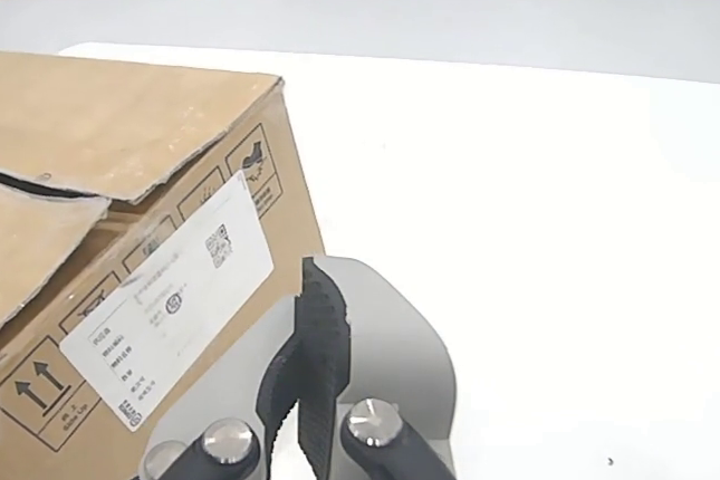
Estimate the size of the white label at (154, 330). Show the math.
True size: about 12.8 cm
Edges: (94, 388), (262, 228)
Size in the image = sqrt((262 - 94)^2 + (388 - 228)^2) = 232 px
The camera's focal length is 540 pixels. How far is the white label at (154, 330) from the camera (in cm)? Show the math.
Depth = focal length * true size / size in the image = 540 * 12.8 / 232 = 29.8 cm
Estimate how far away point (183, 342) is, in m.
0.29
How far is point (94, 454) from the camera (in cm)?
26.2
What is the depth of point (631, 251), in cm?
36.6
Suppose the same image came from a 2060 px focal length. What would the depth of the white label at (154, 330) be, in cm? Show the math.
Depth = focal length * true size / size in the image = 2060 * 12.8 / 232 = 113.7 cm
